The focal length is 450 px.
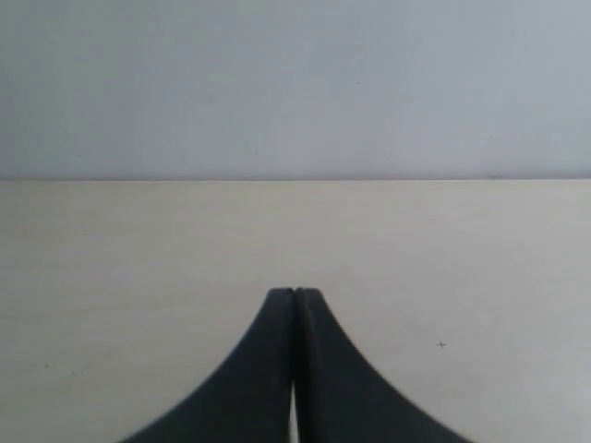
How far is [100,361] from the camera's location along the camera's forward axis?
36.8cm

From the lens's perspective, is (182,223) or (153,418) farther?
(182,223)

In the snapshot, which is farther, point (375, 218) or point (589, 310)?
point (375, 218)

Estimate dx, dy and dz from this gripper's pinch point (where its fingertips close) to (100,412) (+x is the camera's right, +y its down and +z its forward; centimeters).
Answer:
(-14.0, 11.9, 20.9)

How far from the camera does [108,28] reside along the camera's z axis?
0.57 meters

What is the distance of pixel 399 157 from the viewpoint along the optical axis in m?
0.82

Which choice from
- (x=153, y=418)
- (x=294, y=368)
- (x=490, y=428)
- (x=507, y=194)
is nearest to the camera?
(x=294, y=368)

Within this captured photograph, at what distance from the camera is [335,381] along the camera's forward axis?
7.5 centimetres

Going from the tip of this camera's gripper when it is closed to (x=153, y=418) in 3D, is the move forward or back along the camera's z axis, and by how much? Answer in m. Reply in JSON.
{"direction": "forward", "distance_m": 0.210}

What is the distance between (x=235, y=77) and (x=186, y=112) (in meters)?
0.09

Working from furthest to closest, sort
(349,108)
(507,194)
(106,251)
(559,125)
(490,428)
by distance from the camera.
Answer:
(559,125) → (507,194) → (349,108) → (106,251) → (490,428)

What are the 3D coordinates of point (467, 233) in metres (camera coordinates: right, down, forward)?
(0.252, 0.048, 0.664)

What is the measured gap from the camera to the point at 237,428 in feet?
0.20

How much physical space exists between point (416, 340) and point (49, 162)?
0.53 metres

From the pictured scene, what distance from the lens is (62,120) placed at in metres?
0.61

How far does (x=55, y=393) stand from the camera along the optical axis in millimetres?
336

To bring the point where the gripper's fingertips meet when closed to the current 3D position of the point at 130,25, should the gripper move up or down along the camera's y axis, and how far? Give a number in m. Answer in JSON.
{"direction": "up", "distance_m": 0.254}

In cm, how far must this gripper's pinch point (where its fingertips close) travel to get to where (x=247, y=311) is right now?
33.6

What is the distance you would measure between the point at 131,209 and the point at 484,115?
629mm

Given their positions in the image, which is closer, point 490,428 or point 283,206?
point 490,428

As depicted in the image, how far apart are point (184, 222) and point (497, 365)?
1.260ft

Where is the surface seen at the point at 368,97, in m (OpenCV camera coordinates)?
(0.122, -0.168, 0.739)

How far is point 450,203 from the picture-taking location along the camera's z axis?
0.76 metres

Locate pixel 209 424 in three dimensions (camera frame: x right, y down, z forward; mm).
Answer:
(-11, 30, 61)

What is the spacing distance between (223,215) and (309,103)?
0.23 metres

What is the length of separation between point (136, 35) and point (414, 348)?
49.8 cm

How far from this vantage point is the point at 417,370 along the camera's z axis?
40.6 cm
